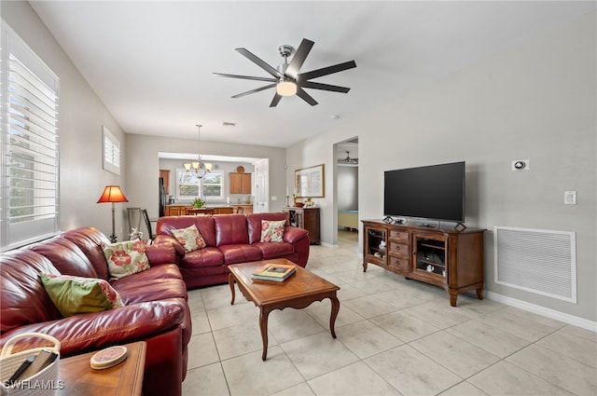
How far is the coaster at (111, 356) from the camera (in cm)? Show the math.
Opposite edges: (89, 364), (127, 351)
True size ≈ 14.7 cm
Apparent size = sqrt((127 - 89)^2 + (364 - 351)^2) = 40 px
Focal length ≈ 260 px
Distance = focal length * true size / apparent size = 260 * 14.7 / 40 = 95.5 cm
